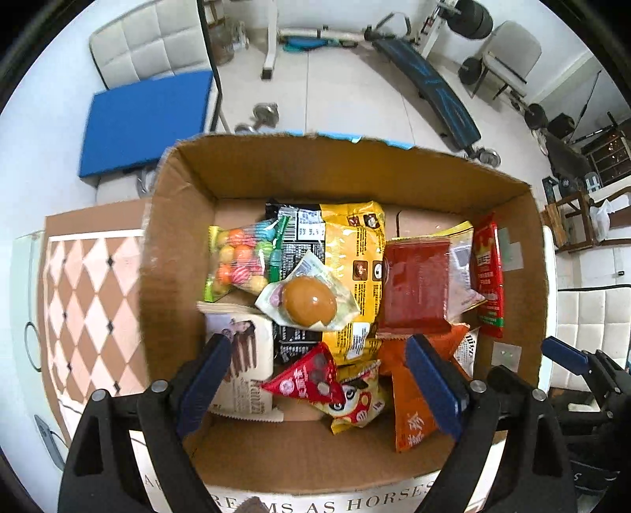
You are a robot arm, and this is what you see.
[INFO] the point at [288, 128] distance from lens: 1.052 m.
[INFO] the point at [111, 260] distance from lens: 0.224 m.
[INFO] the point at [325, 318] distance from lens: 0.181 m.
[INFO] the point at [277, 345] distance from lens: 0.205 m.
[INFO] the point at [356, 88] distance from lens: 1.138 m.
